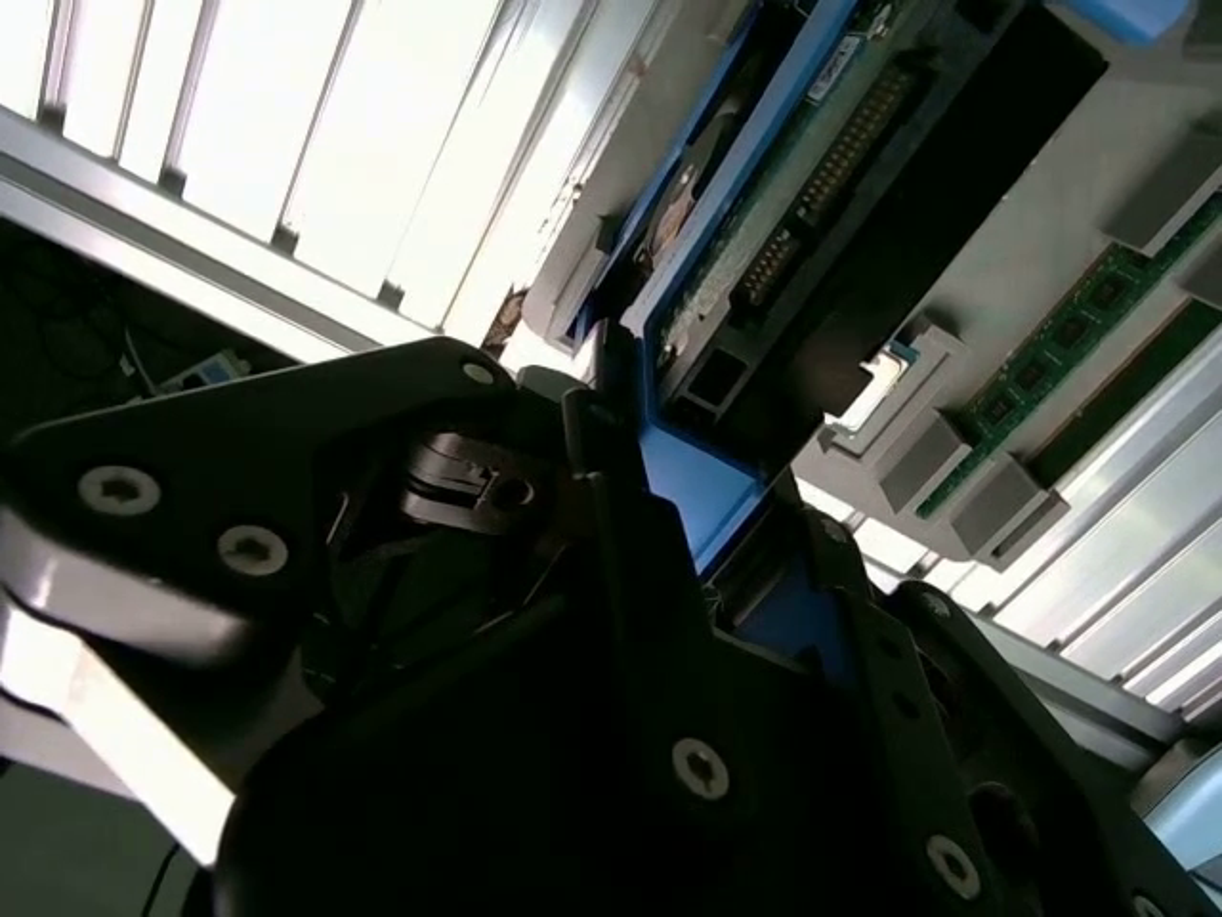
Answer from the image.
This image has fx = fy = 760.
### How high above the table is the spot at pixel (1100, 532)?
0.0 in

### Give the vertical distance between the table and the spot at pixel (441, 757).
8.5 in

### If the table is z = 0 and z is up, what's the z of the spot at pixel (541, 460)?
6.4 in

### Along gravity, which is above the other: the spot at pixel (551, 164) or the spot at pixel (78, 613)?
the spot at pixel (78, 613)

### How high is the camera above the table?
10.2 in

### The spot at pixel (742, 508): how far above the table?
6.0 in

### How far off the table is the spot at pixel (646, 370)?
5.2 in

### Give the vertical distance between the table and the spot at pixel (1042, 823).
7.8 in

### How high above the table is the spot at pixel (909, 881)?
8.7 in

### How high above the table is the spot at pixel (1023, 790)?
7.7 in

